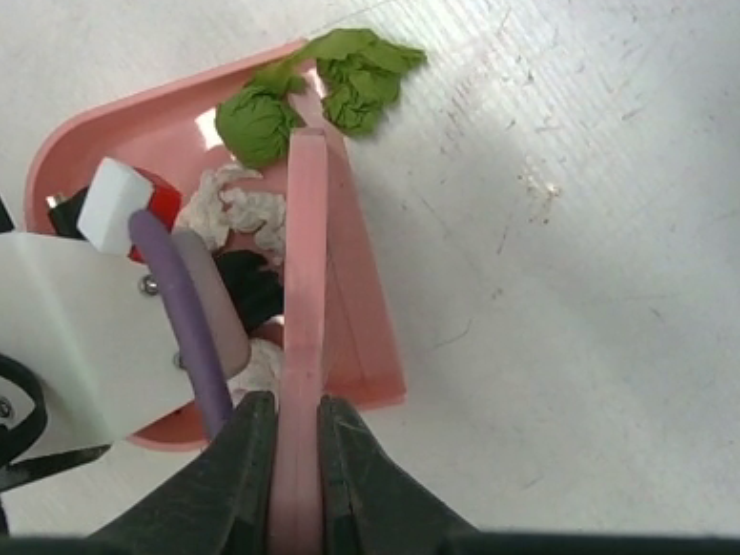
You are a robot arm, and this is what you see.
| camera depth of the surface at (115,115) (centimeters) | 29.2 |
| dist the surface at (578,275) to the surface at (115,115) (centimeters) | 19.0 |
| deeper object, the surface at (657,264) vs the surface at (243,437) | surface at (657,264) |
